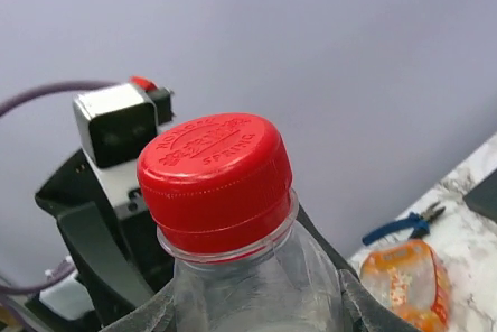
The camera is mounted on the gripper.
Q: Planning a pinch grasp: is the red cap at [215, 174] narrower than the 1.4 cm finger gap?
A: No
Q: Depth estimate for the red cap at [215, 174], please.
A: The photo places the red cap at [215, 174] at a depth of 8.1 cm.
